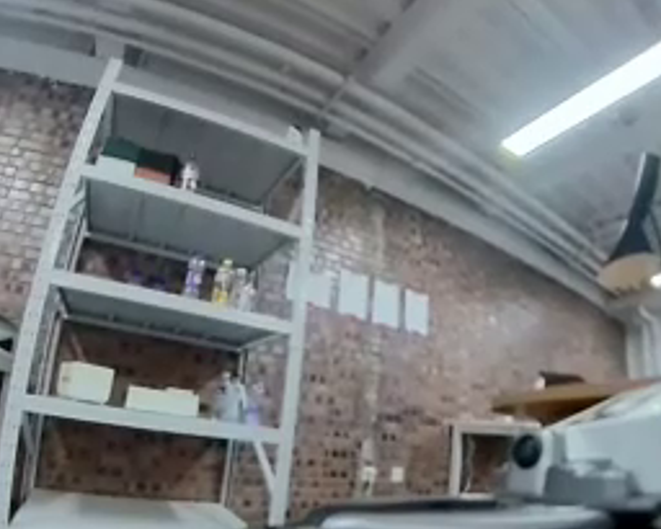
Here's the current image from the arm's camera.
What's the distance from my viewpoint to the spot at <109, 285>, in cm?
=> Roughly 110.6 cm.
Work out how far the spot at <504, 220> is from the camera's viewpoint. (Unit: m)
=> Estimated at 3.376 m.
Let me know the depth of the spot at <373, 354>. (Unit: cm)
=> Maybe 230.9 cm.
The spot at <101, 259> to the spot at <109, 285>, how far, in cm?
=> Straight line: 60.6 cm.
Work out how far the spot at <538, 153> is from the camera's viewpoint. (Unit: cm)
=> I'd say 301.3 cm.
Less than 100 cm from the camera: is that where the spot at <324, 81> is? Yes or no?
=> no
